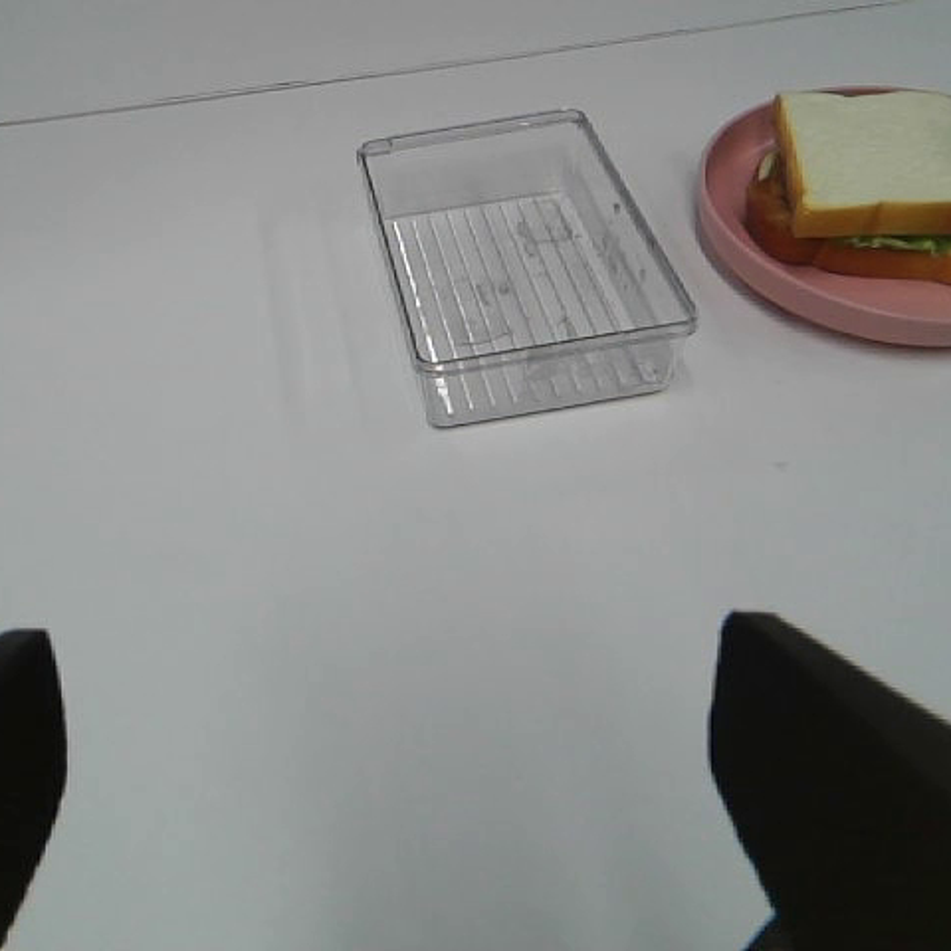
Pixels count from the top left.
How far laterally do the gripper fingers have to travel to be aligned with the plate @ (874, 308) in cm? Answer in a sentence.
Laterally, the plate lies away from the gripper tips by 24.5 centimetres to the right.
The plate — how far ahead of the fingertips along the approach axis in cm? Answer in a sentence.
In the gripper's forward direction, the gap from the tips to the plate measures 36.4 centimetres.
